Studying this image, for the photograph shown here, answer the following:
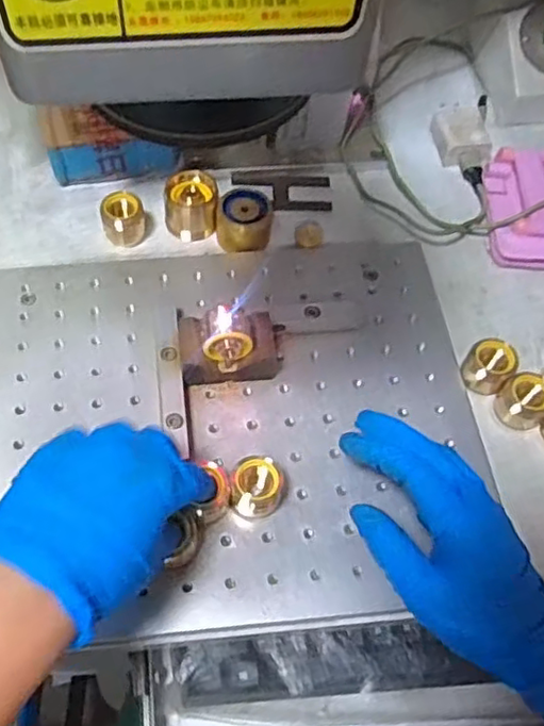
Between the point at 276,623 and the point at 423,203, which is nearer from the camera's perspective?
the point at 276,623

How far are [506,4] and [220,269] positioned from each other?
1.101ft

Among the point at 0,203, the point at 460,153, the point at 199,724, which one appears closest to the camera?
the point at 199,724

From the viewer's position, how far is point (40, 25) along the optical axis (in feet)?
0.53

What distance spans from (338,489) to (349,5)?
294 mm

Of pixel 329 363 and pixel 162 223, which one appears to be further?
pixel 162 223

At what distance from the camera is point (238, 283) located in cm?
49.1

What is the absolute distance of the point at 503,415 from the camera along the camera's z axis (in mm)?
455

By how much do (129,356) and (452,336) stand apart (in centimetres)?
22.6

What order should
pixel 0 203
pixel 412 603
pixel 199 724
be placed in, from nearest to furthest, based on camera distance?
1. pixel 412 603
2. pixel 199 724
3. pixel 0 203

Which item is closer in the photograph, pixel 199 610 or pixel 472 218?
pixel 199 610

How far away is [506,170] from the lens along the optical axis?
1.818ft

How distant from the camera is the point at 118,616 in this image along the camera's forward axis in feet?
1.18

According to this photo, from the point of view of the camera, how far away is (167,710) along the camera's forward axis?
41.0cm

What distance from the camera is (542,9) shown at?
0.59 m

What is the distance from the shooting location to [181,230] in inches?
20.27

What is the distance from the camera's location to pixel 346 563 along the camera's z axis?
391 mm

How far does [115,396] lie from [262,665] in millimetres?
197

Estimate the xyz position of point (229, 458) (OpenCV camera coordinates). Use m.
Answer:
(-0.028, 0.061, 0.417)

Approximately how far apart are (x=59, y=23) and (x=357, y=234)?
380mm

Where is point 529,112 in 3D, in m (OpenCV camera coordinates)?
(0.216, -0.210, 0.605)

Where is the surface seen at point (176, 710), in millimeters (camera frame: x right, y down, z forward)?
(-62, 222, 408)

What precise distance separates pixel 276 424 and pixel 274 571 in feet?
0.31
